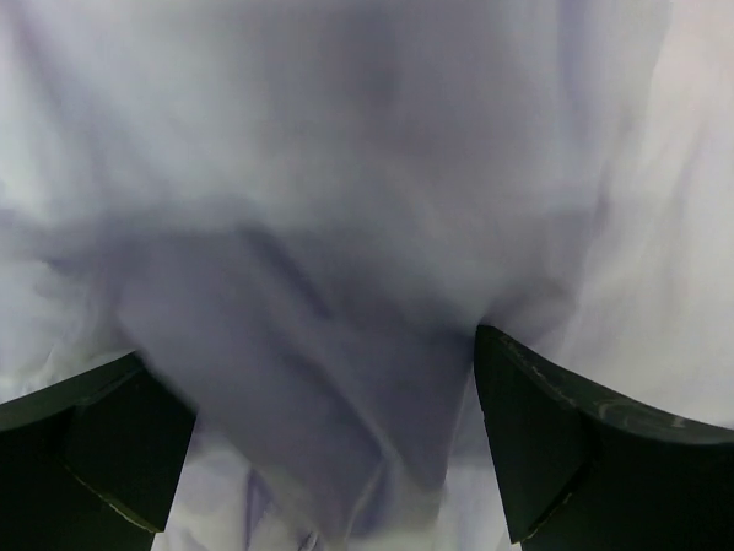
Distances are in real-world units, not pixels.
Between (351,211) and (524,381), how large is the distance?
5.4 centimetres

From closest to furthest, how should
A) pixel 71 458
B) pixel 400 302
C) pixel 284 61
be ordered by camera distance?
pixel 71 458, pixel 284 61, pixel 400 302

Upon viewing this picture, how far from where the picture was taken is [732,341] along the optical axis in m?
0.140

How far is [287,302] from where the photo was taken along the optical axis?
0.123 m

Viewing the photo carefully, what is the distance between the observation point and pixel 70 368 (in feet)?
0.468

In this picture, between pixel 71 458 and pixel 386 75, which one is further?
pixel 386 75

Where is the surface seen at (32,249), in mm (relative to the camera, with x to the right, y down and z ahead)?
(-90, -7, 126)

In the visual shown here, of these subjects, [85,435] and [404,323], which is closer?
[85,435]

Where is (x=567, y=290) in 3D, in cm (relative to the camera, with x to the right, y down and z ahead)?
(5.5, 0.4, 13.3)

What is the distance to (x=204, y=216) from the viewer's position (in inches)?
4.44

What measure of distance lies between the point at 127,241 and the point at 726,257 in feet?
0.515

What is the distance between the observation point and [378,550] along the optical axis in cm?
17.0

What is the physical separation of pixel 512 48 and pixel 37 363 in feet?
0.520

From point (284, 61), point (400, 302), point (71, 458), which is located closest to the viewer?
point (71, 458)

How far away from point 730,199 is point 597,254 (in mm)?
36

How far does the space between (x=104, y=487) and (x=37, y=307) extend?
73 mm

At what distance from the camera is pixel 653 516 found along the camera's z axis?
0.060 metres

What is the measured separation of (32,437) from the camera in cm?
6.9

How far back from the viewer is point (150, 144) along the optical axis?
0.111 m

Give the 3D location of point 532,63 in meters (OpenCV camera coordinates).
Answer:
(0.037, -0.047, 0.108)

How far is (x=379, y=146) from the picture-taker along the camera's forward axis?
0.114 m

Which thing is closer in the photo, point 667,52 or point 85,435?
point 85,435

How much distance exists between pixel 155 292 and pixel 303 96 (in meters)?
0.062
